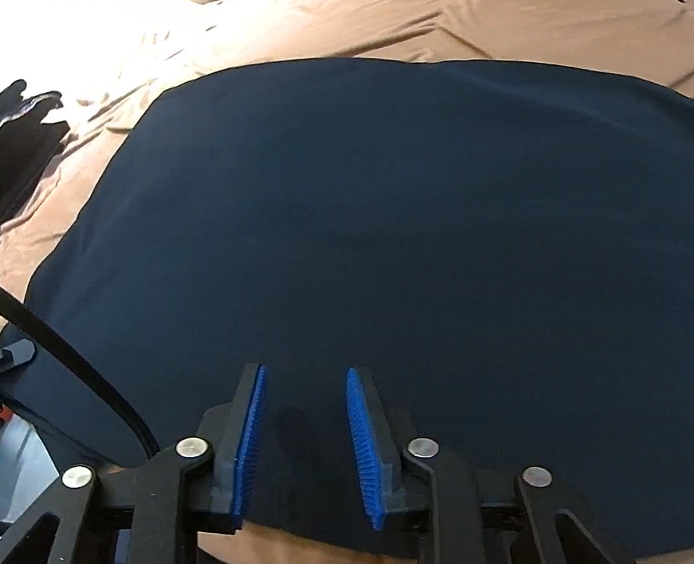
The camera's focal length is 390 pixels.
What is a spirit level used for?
It is used to check whether a surface is perfectly horizontal or vertical.
How much greater is the camera distance to the surface at (539, 167) than to the surface at (291, 491)? (Unit: m)
Around 0.039 metres deeper.
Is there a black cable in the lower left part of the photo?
Yes, there is.
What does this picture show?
A black gripper with blue pads is held over a dark navy cloth spread on a wrinkled tan fabric.
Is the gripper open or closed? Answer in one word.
Open
